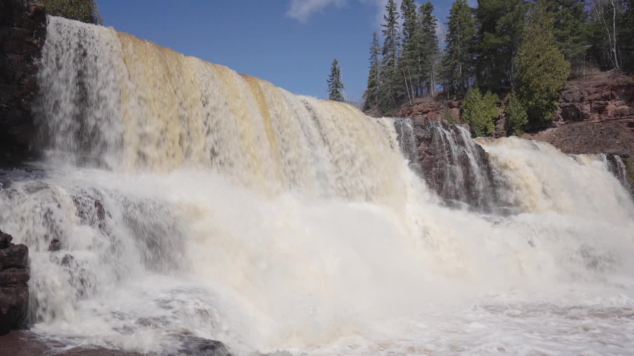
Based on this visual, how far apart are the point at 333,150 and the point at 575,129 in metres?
17.8

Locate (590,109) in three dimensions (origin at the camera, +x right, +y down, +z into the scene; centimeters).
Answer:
(1559, -391, 2428)

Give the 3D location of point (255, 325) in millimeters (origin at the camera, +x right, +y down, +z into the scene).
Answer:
(-827, 1991, 5758)

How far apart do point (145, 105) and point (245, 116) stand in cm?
248

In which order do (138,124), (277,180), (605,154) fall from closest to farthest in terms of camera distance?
(138,124)
(277,180)
(605,154)

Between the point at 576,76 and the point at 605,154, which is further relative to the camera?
the point at 576,76

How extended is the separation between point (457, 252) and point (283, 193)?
17.0 ft

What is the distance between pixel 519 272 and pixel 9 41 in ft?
40.9

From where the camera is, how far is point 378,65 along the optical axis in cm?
5300

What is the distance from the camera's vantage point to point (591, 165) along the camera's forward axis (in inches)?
715

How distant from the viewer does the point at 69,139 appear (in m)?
8.52

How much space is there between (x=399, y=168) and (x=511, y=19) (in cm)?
2261

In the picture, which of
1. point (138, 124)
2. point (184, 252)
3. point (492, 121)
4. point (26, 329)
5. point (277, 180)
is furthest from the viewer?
point (492, 121)

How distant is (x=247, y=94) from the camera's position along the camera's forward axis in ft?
37.2

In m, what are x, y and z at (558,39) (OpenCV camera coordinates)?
(19.28, -11.06, 34.03)

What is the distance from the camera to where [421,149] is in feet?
50.7

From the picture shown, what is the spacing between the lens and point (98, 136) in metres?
8.78

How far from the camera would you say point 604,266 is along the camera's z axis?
1203cm

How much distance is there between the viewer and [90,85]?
8867 millimetres

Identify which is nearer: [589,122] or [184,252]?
[184,252]

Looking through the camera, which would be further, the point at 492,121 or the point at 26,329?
the point at 492,121

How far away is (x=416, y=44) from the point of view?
143ft

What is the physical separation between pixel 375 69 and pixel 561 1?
71.1 ft
